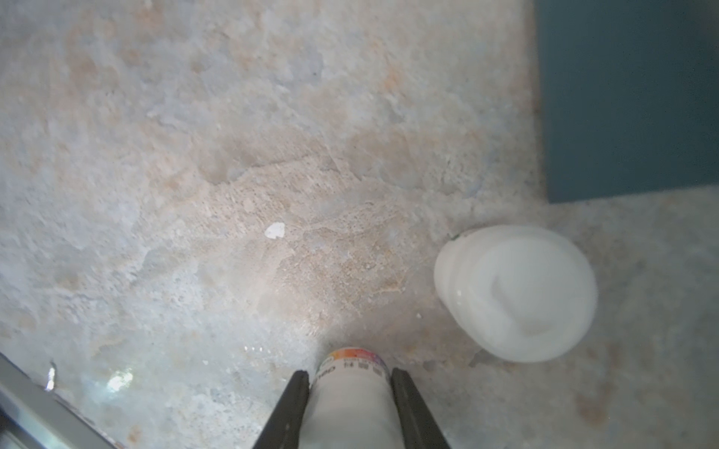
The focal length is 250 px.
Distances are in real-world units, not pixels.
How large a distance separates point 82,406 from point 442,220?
19.7 centimetres

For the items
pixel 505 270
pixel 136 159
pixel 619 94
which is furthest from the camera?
pixel 136 159

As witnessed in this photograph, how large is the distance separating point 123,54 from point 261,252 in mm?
109

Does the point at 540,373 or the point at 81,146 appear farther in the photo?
the point at 81,146

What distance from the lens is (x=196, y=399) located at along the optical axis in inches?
4.66

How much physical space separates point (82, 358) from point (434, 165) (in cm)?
19.1

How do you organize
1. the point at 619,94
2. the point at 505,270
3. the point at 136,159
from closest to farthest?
the point at 505,270 → the point at 619,94 → the point at 136,159

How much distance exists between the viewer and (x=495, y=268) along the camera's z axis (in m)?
0.064

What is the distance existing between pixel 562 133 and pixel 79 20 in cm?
21.6

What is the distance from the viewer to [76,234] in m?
0.126

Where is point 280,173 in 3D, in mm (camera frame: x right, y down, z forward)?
(-30, -24, 108)

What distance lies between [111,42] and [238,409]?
17.0 cm

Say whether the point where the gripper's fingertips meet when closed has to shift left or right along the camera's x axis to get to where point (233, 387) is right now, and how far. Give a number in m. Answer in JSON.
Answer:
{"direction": "left", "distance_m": 0.054}

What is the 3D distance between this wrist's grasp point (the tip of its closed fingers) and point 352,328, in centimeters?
1.7

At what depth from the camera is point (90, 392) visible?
0.128 m

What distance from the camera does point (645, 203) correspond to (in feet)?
0.285

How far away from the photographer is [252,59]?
0.353 ft

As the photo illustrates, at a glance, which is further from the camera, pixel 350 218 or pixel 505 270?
pixel 350 218

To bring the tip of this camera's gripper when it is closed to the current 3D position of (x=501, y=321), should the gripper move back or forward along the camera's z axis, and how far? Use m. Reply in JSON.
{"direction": "back", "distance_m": 0.031}

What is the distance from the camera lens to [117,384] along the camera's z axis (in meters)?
0.125

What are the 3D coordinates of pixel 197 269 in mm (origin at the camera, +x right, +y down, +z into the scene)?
(-70, 15, 116)

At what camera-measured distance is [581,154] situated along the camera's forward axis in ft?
0.290

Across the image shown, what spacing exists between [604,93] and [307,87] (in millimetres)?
107

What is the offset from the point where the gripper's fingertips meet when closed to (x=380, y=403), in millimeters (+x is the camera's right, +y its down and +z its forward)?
(8, -4, -21)

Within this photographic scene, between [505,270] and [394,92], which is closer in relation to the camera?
[505,270]

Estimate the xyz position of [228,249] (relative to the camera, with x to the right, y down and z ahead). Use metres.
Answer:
(-0.055, 0.006, 0.113)

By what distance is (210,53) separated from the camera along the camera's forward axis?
111mm
